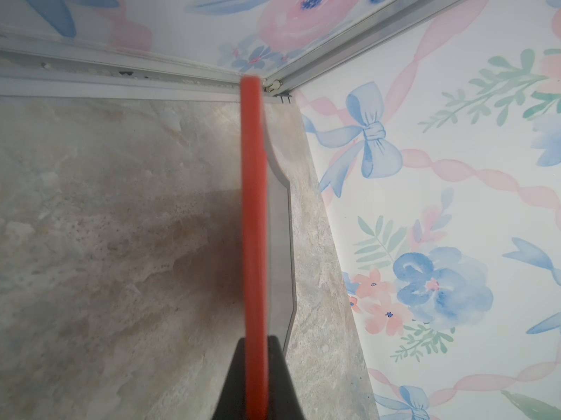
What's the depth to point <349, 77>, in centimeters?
39.2 cm
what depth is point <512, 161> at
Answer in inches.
13.9 in
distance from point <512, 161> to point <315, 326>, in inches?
13.3 in
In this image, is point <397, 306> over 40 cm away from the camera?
yes
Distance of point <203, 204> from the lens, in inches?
7.1 in
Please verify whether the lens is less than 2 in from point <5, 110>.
no
